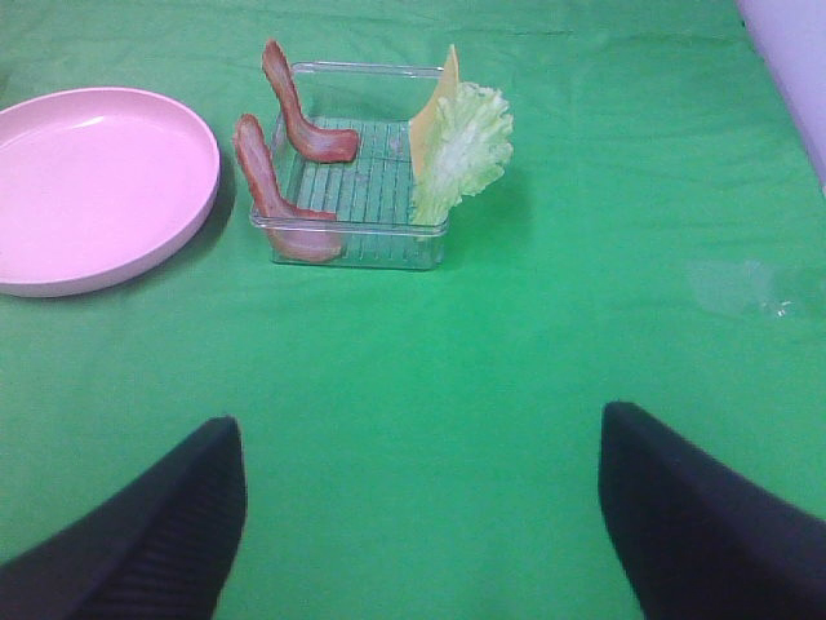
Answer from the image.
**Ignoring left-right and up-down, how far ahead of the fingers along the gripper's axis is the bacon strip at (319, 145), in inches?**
17.3 in

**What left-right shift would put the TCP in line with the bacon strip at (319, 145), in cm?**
6.7 cm left

